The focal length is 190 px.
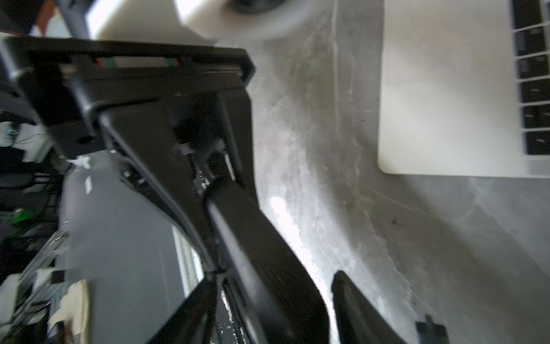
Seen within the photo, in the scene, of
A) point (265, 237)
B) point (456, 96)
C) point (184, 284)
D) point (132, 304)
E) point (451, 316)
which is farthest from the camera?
point (132, 304)

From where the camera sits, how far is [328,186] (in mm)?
214

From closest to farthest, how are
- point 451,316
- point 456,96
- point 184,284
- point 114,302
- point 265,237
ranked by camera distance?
point 265,237
point 451,316
point 456,96
point 184,284
point 114,302

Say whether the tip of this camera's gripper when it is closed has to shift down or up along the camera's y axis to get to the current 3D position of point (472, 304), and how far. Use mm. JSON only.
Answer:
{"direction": "down", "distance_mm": 40}

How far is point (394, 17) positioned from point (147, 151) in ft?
0.889

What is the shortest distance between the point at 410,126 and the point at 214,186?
0.606 feet

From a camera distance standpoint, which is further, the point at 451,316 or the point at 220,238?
the point at 451,316

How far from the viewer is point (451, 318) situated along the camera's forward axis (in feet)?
0.475

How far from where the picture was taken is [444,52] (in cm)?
17.9

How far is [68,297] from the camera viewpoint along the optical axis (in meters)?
0.434

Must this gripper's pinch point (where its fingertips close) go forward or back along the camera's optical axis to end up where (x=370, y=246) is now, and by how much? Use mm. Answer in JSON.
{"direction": "forward", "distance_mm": 86}

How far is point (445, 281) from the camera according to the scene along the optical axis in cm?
15.1

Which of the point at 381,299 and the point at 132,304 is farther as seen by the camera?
the point at 132,304

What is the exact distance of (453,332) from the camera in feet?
0.468

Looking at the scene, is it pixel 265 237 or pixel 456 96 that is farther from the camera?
pixel 456 96

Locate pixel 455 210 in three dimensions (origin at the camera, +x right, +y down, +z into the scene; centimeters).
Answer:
(14.8, 2.9, 15.7)

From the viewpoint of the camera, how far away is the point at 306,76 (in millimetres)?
263

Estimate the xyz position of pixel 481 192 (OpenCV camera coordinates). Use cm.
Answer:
(16.4, 1.6, 15.1)

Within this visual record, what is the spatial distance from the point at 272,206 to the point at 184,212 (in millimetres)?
166

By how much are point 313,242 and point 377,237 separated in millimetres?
62

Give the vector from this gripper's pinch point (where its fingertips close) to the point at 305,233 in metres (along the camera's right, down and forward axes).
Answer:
(0.035, 0.014, 0.120)

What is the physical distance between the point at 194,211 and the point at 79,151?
67 mm

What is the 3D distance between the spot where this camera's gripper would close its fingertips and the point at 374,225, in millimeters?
130

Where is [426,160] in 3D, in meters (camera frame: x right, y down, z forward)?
(0.134, -0.009, 0.168)

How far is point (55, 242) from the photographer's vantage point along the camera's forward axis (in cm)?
54.5

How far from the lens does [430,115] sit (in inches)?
6.85

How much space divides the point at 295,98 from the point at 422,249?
20.8 centimetres
